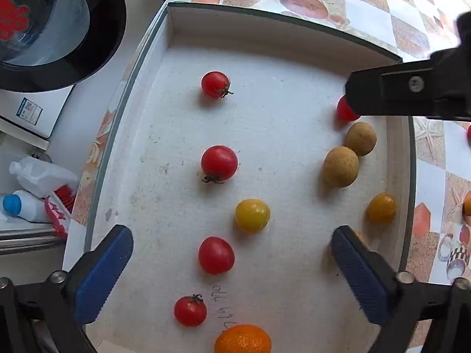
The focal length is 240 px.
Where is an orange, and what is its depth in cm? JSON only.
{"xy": [242, 348], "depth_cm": 10.7}
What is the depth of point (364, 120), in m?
0.175
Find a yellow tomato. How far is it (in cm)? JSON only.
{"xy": [251, 215], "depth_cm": 13.9}
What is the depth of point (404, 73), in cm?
6.0
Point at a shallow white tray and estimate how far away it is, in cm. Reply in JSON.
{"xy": [305, 42], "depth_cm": 17.7}
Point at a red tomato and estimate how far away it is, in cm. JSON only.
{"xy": [216, 254], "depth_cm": 13.2}
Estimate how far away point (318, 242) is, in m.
0.152
